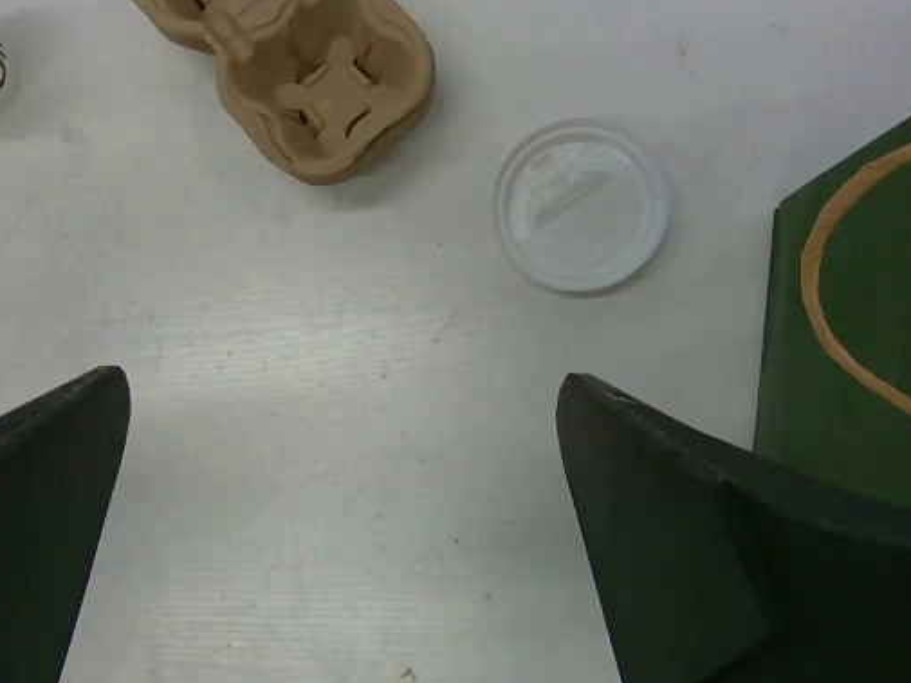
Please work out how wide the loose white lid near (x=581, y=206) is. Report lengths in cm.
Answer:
9.4 centimetres
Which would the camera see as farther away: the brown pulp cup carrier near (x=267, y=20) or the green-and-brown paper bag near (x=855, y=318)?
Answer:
The brown pulp cup carrier
